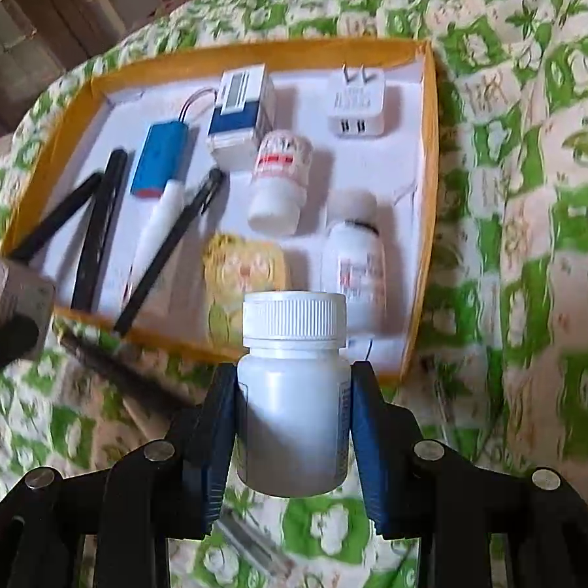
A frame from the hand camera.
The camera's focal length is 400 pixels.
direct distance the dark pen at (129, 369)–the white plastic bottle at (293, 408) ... 0.171 metres
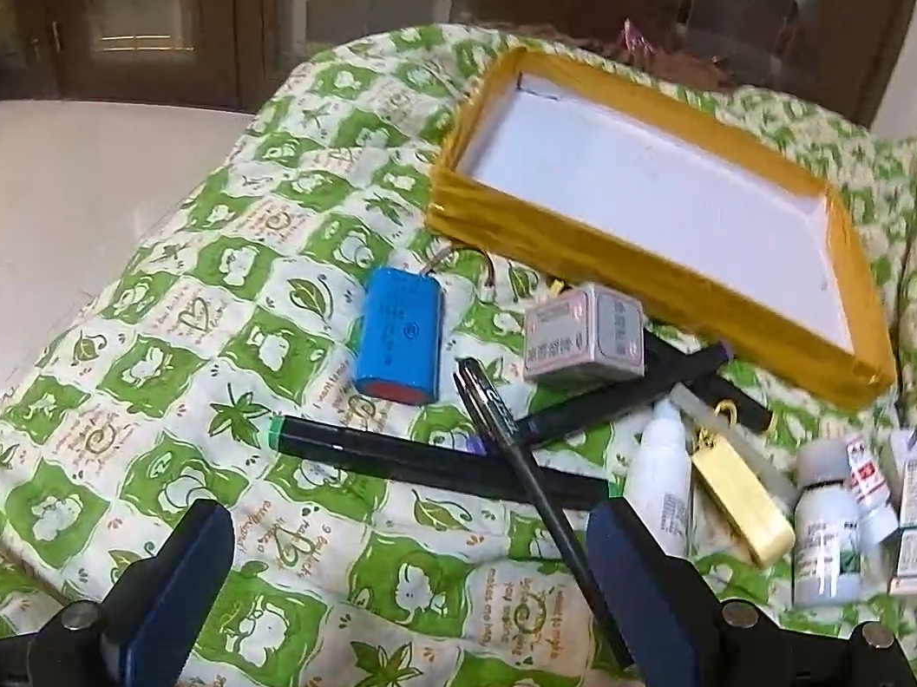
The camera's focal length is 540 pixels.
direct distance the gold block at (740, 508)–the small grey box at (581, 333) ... 0.100 metres
